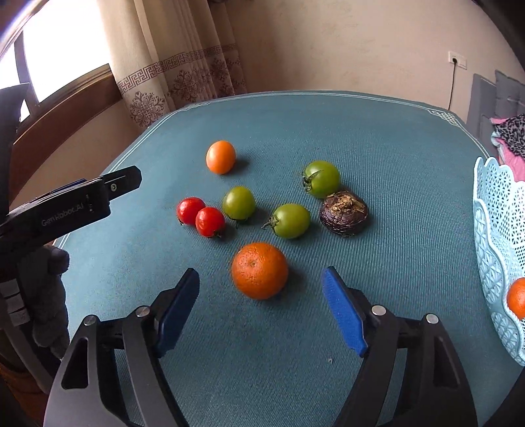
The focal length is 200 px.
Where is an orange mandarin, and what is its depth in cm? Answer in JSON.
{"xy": [259, 270], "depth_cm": 12.2}
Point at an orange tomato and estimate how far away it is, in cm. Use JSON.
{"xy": [220, 157], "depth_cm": 22.1}
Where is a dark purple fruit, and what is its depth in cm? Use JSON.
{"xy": [344, 213], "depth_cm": 14.6}
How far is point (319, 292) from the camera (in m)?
0.13
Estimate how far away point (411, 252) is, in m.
0.13
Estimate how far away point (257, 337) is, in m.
0.12
